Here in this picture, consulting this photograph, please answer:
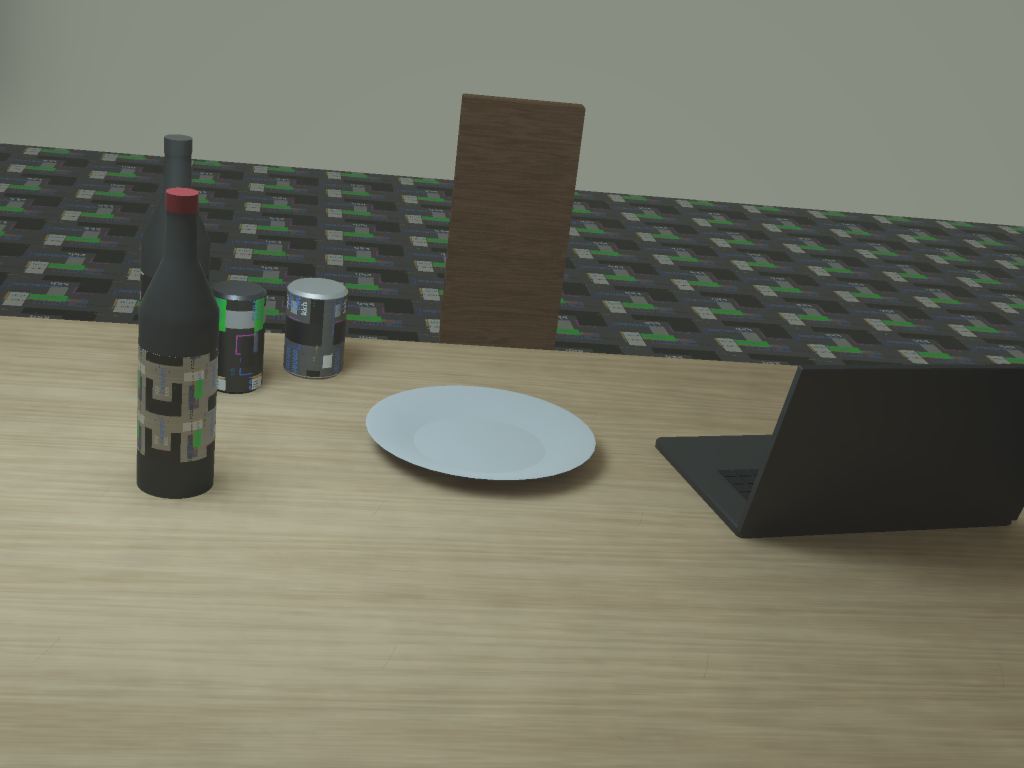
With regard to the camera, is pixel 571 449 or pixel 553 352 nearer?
pixel 571 449

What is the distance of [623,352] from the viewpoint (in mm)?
4275

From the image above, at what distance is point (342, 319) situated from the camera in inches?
66.02

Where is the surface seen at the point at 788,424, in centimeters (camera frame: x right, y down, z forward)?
(26.7, 3.9, 132.6)

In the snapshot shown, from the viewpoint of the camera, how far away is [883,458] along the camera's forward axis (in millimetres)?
1392

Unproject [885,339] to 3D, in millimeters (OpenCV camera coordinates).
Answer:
(1278, -152, 4698)

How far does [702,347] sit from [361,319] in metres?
1.09

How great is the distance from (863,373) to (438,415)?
52.0 cm

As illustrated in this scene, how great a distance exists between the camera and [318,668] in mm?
1111

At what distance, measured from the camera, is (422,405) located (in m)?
1.61

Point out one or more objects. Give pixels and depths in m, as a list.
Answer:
- plate [480,432]: 1.583 m

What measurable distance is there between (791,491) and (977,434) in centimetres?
20.4

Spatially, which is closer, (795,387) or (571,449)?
(795,387)

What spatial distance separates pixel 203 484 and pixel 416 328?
2913 mm

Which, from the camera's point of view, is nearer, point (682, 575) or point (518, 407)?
point (682, 575)

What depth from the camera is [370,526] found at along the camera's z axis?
1.35 metres

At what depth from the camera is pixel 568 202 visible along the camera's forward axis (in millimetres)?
3379

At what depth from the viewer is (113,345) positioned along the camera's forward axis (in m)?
1.72
